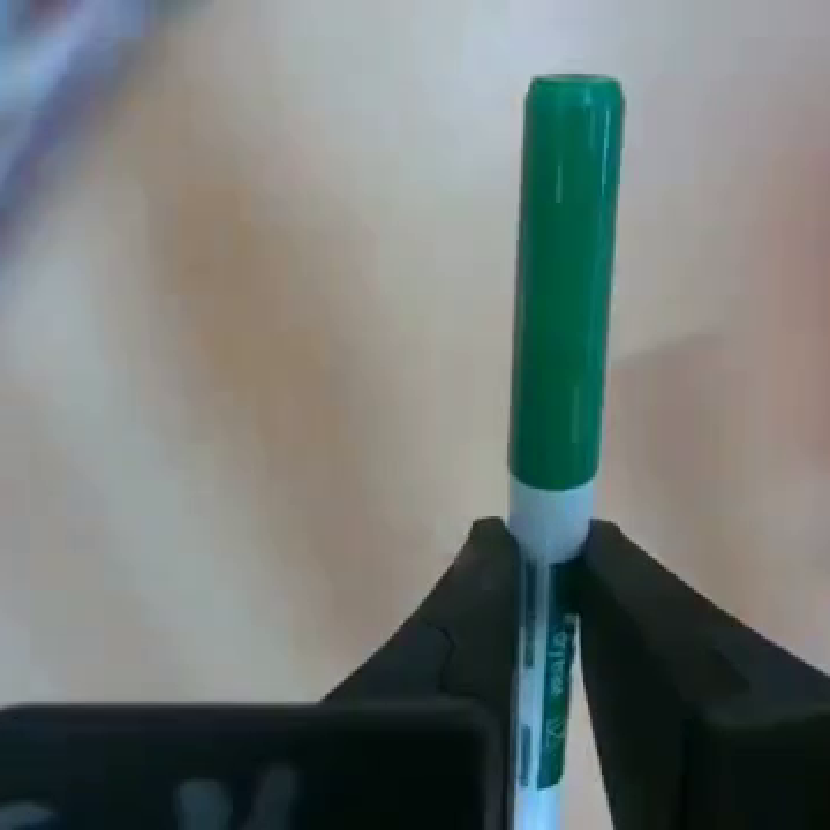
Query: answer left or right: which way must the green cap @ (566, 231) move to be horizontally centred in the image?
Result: left
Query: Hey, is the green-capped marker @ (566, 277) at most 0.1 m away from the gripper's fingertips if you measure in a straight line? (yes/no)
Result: yes
